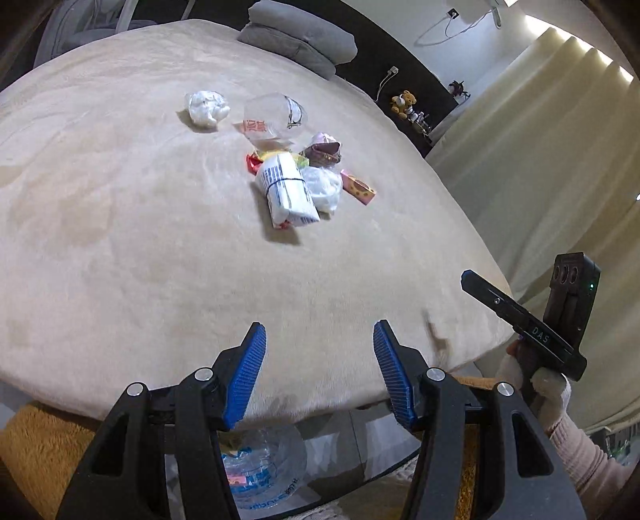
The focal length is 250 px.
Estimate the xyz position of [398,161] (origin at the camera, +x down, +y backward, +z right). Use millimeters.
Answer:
(-311, -657, 227)

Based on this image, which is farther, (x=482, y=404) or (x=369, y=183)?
(x=369, y=183)

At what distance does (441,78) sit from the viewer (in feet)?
5.24

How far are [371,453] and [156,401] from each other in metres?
0.82

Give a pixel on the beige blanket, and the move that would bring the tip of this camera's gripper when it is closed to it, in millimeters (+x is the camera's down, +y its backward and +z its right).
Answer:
(120, 240), offset (-53, 5, -135)

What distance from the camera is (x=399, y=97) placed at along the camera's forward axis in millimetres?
1677

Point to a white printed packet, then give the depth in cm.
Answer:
[286, 192], 19.9 cm

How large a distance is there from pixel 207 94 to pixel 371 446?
951 mm

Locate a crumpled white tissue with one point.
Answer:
(208, 107)

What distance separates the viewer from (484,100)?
138.5 centimetres

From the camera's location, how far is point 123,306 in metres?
0.12

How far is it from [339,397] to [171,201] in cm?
22.0

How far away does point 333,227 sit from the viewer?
26.9cm

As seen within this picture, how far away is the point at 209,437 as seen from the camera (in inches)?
1.98

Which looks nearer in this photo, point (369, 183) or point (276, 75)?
point (369, 183)

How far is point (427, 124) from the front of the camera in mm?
1965

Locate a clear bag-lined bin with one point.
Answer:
[264,472]

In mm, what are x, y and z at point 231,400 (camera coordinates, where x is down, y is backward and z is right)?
(45, -71, -30)

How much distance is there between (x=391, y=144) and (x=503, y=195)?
3.328ft

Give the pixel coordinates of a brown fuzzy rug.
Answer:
(36, 452)

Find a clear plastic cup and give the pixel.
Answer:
[276,118]

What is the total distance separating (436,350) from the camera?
0.981 feet

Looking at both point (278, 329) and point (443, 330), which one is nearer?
point (278, 329)
